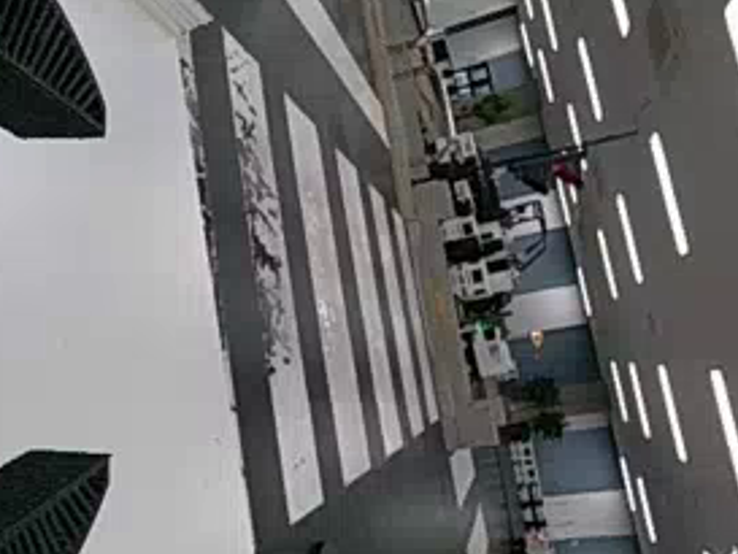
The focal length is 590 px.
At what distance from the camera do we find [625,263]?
9.03m

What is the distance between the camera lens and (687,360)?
6.76m

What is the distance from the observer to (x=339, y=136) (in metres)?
4.53

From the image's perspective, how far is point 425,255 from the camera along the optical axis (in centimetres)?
726.9

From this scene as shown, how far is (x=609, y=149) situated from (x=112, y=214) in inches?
354.21

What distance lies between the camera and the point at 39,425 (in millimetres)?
346

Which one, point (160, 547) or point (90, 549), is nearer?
point (90, 549)

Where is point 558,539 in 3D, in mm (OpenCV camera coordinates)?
(4406, 6160, 13902)

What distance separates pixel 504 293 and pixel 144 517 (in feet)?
33.46

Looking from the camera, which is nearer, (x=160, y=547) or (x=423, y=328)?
(x=160, y=547)

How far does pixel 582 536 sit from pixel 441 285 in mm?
9419

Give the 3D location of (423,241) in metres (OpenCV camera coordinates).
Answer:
(0.645, -0.427, 7.301)

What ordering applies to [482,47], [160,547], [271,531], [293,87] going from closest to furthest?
[160,547]
[271,531]
[293,87]
[482,47]

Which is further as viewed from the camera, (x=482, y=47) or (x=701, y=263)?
(x=482, y=47)

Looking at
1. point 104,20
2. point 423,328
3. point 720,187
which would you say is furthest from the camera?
point 423,328

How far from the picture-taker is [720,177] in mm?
4764

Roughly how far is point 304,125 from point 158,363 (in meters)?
3.37

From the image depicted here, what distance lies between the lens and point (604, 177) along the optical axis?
922.5 centimetres

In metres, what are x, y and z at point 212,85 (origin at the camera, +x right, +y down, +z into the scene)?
(-0.677, -0.825, 2.495)

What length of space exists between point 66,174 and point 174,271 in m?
0.14

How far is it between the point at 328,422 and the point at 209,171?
144.0 cm

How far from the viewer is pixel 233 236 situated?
2402 mm

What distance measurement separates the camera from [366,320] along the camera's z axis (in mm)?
4182
